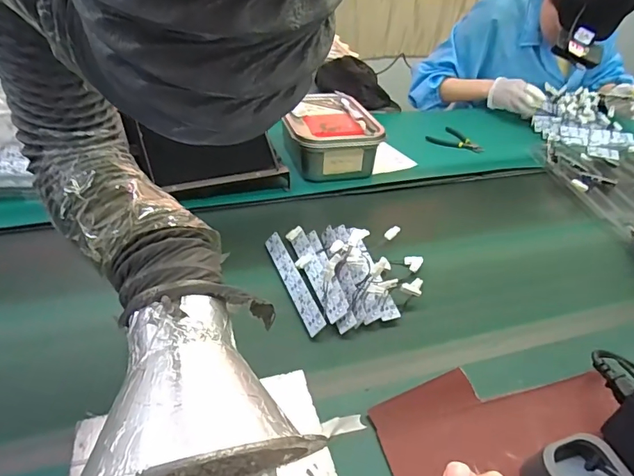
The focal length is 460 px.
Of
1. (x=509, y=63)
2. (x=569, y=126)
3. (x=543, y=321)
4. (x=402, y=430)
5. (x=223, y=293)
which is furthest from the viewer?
(x=509, y=63)

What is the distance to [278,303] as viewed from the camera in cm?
57.7

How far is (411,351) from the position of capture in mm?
539

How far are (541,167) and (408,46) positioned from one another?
187.2cm

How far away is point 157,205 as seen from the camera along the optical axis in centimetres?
37.5

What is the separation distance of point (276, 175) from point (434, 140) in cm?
43.1

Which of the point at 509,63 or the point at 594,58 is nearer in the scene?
the point at 594,58

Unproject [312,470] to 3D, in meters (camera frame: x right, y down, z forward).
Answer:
(-0.004, 0.206, 0.406)

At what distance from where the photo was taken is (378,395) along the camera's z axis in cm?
47.2

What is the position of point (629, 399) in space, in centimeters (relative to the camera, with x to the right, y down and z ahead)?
(29.1, 15.0, 41.7)

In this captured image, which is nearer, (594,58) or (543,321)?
(543,321)

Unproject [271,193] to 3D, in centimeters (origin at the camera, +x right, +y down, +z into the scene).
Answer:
(-7.8, -7.6, 78.7)

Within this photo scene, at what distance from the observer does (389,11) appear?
243.0cm

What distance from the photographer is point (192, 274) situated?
1.128 feet

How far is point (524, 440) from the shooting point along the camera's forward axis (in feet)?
1.450

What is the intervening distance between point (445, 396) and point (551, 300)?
0.806 feet

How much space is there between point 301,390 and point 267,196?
0.388m

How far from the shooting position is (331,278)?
0.584 metres

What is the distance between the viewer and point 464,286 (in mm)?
624

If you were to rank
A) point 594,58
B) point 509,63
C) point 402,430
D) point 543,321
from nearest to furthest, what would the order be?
point 402,430 → point 543,321 → point 594,58 → point 509,63

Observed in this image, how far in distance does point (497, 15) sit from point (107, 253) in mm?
1180

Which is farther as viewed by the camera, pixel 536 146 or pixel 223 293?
pixel 536 146

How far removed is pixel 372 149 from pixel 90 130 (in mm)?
532
